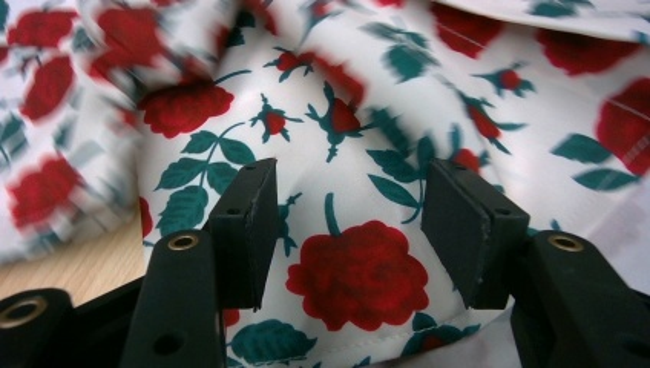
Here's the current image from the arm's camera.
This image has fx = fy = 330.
- how far away is the spot at [465, 255] from the spot at [551, 210]
(Unit: centimeters) Just the number.
= 7.5
- How far are the spot at [319, 190] and the spot at [279, 144] from each other in centimeters? Just the number.
= 2.9
- Tell me by how much the spot at [551, 210] is farther from the camera than the spot at [465, 255]. (Unit: centimeters) Just the number.
= 5.0
